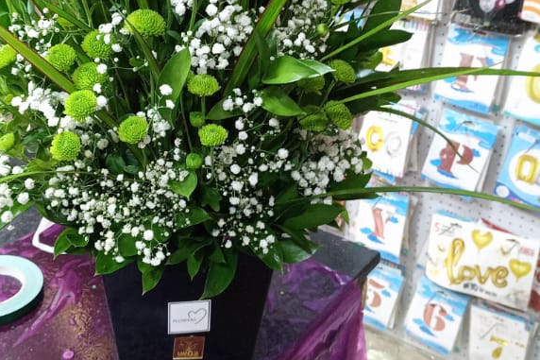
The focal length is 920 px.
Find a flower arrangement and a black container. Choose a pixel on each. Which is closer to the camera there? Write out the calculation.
Flower arrangement: pixel (171, 34), depth ≈ 78.4 cm
Black container: pixel (184, 326), depth ≈ 87.3 cm
Depths: 78.4 < 87.3
Closer to the camera: flower arrangement
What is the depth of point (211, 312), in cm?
87.0
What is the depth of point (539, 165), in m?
1.54
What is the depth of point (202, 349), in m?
0.90
